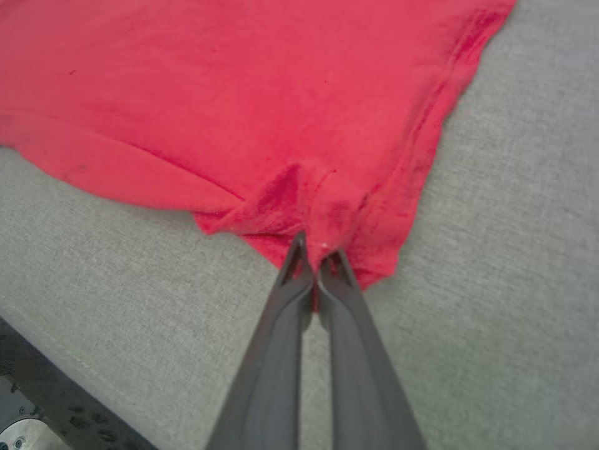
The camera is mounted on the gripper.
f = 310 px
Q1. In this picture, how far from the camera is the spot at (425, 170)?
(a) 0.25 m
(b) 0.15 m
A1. (b)

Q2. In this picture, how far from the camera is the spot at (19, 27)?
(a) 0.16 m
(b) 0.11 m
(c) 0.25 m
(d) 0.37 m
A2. (c)

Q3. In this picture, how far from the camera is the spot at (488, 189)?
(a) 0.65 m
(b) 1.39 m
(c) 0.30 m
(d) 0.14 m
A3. (d)

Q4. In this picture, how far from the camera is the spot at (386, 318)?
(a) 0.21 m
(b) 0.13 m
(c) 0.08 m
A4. (b)

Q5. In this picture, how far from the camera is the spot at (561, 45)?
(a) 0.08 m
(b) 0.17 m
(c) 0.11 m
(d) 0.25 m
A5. (b)

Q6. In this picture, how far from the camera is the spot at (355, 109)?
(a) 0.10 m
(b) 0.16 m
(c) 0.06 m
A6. (b)

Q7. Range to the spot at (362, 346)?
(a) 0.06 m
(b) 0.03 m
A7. (a)

